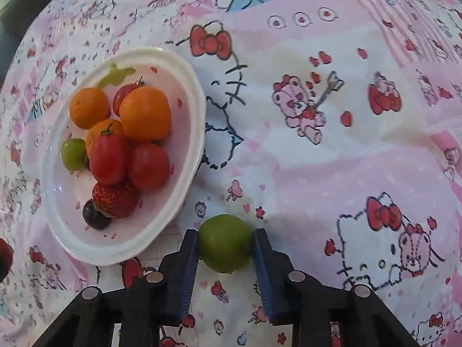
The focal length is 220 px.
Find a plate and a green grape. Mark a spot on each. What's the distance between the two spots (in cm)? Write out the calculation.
Plate: pixel (184, 174), depth ≈ 13.6 cm
Green grape: pixel (225, 242), depth ≈ 11.3 cm
Gap across the image ≈ 4.4 cm
Depth gap = 13.6 − 11.3 = 2.3 cm
Straight-line distance = √(gap across the image² + depth gap²) = √(4.4² + 2.3²) = 5.0 cm
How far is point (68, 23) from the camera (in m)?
0.27
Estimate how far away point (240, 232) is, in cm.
11.5
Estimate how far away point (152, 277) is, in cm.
7.7
